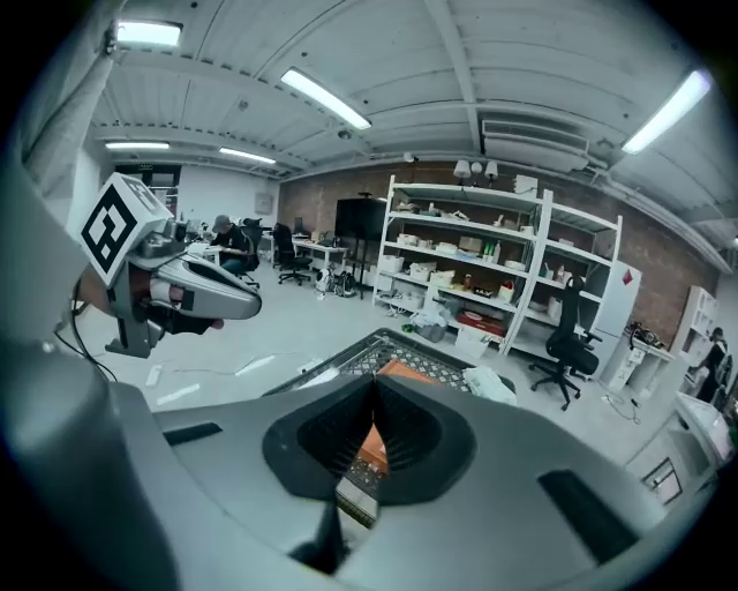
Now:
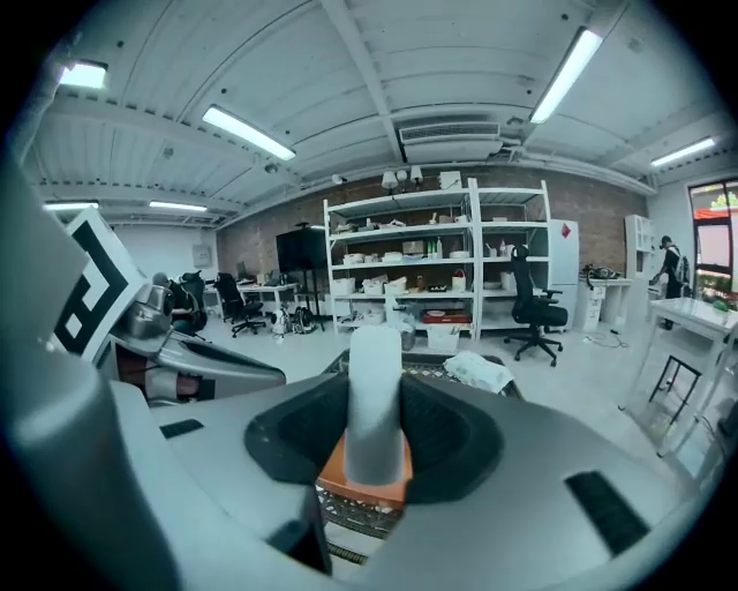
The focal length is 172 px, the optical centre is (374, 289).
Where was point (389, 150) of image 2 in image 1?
[468, 138]
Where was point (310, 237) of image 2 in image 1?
[370, 208]
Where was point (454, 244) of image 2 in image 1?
[513, 252]
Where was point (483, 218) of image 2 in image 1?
[550, 235]
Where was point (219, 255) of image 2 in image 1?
[280, 206]
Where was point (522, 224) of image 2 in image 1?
[587, 255]
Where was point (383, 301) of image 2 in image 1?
[425, 288]
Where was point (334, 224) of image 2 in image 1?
[397, 201]
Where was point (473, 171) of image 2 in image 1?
[552, 182]
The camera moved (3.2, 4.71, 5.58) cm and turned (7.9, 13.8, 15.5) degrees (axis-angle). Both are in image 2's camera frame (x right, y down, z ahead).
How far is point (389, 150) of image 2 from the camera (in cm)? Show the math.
Match in image 1: (468, 138)
Lens distortion: too large to triangulate
Depth ≈ 229.4 cm
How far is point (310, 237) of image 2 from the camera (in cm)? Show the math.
Match in image 1: (370, 208)
Lens distortion: small
Corrected for the turn = (370, 208) rotated by (-7.9, -13.8, -15.5) degrees = (311, 242)
Disparity in y = 242 − 237 = 5 px, too small to triangulate
Depth ≈ 272.9 cm
